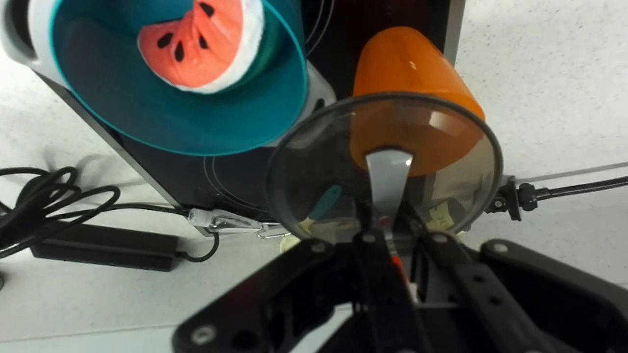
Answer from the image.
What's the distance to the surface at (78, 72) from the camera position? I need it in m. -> Approx. 0.172 m.
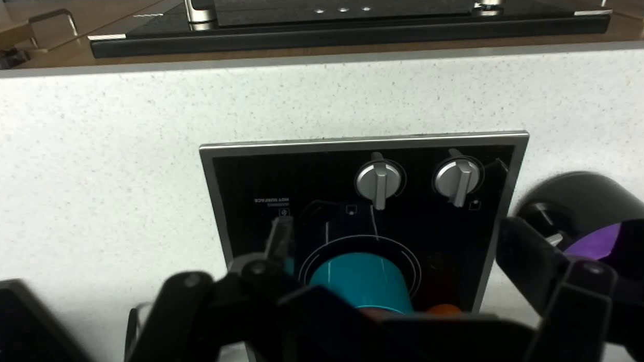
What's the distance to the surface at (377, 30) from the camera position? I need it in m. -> Approx. 0.441 m.
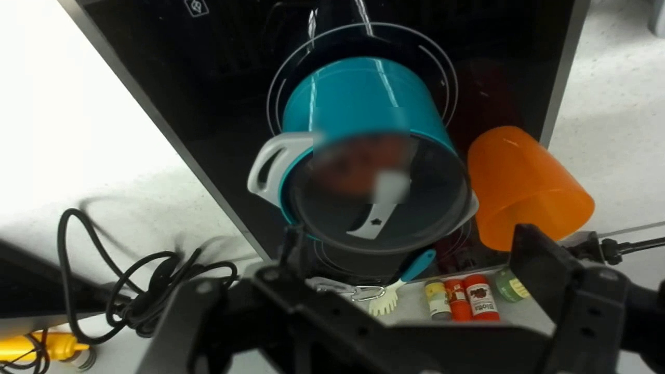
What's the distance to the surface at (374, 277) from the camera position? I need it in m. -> Approx. 0.506 m.
